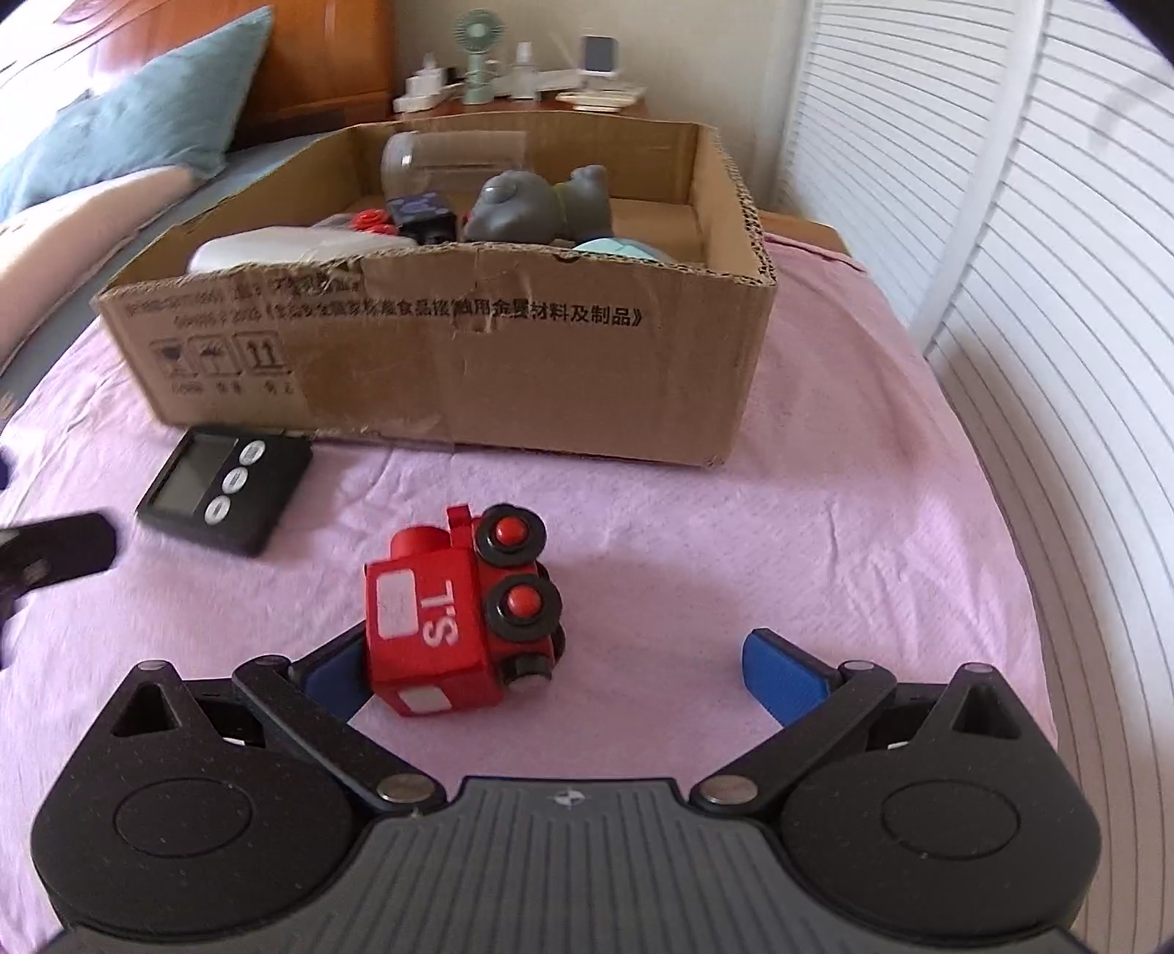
How wide does the hand have to open to take the red toy train near (462,604), in mm? Roughly is fine. Say it as you would aloud.

forty-eight millimetres

The red toy train near (462,604) is how far from the camera, in mm? Roughly is fine. Say it as you would aloud.

one hundred twenty-eight millimetres

Let me know the depth of the cardboard box near (503,346). (Unit: mm) Roughly is fine. Say it as you would aloud.

one hundred fifty-four millimetres

